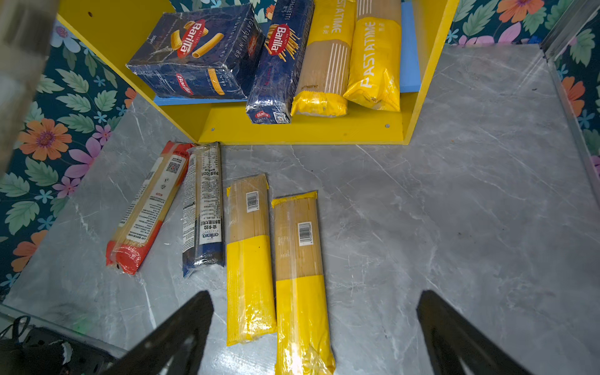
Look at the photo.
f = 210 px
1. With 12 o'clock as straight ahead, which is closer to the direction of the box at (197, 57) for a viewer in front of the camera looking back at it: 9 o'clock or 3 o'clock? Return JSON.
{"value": "3 o'clock"}
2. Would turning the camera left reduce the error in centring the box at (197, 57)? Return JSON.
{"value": "yes"}
